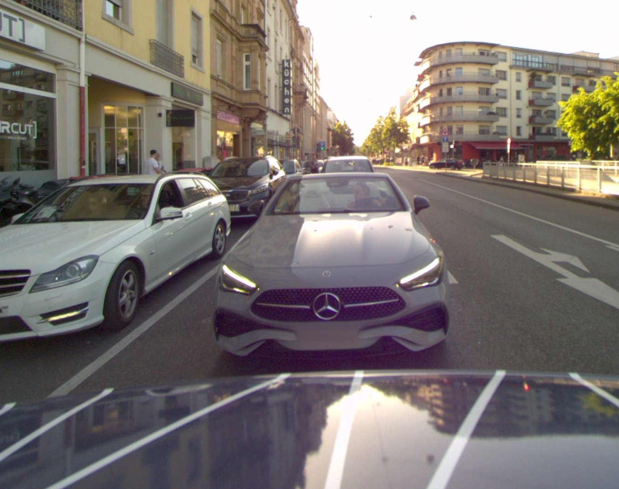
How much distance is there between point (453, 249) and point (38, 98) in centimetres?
929

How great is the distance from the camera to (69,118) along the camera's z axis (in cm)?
1019

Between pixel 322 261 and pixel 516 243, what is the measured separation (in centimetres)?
563

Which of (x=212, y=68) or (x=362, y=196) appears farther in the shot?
(x=212, y=68)

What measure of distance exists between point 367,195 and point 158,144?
37.5ft

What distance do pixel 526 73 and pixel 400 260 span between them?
6879 cm

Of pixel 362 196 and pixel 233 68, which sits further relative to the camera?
pixel 233 68

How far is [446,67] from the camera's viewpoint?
5605 cm

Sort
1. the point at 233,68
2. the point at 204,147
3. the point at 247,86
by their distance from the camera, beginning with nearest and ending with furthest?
1. the point at 204,147
2. the point at 233,68
3. the point at 247,86

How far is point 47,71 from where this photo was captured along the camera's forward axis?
957 centimetres

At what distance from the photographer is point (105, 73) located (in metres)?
11.3

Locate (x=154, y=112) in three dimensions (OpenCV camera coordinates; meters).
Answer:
(-5.24, -4.53, 14.46)

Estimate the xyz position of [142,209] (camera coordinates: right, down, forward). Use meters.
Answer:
(-2.12, -0.50, 5.73)

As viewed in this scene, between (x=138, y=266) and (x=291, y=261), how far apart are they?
2038 mm

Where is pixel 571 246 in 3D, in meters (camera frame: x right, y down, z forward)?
(4.82, 0.07, 7.29)

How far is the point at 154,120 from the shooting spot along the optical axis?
14.5 metres

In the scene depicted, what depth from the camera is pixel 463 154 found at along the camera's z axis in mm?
57651

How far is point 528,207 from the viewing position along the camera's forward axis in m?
12.7

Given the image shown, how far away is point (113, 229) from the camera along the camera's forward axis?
511 centimetres

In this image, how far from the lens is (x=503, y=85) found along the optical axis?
186 feet

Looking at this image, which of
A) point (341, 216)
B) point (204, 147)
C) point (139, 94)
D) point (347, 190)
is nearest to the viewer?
point (347, 190)

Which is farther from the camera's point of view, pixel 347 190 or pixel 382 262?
pixel 347 190

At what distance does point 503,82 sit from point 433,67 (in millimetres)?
10807
